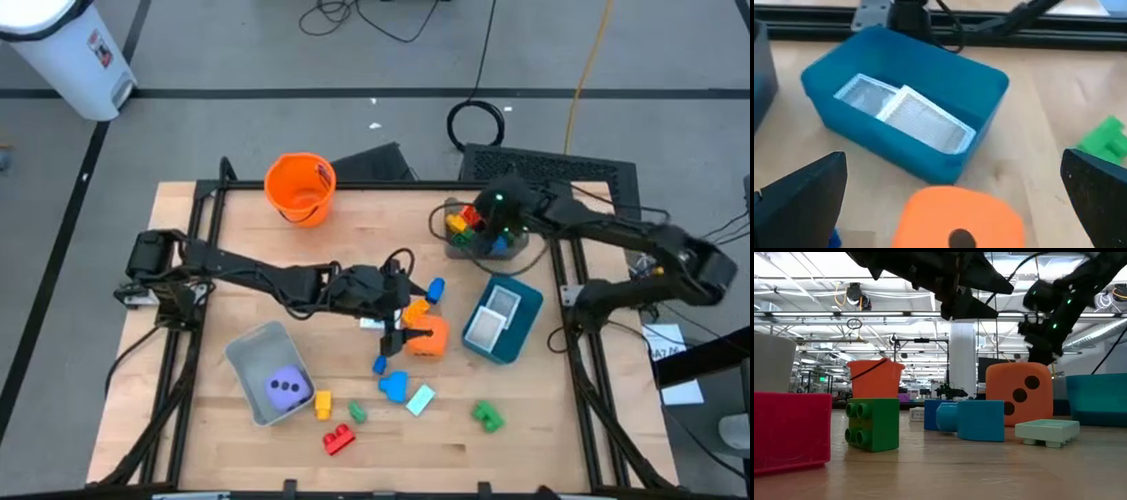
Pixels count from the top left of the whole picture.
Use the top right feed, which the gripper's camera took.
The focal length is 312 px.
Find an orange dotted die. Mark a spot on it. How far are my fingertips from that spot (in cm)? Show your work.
Where the fingertips would meet: at (951, 161), depth ≈ 11.0 cm
Orange dotted die: at (956, 233), depth ≈ 18.9 cm
Forward = object depth - fingertip depth = 18.9 - 11.0 = 7.9 cm
Right of the fingertips ≈ 1.0 cm
Down from the fingertips ≈ 5.8 cm
Total distance = √(forward² + right² + down²) = √(7.9² + 1.0² + 5.8²) = 9.9 cm
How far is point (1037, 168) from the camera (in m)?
0.32
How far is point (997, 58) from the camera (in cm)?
45.1
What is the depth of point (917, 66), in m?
0.37
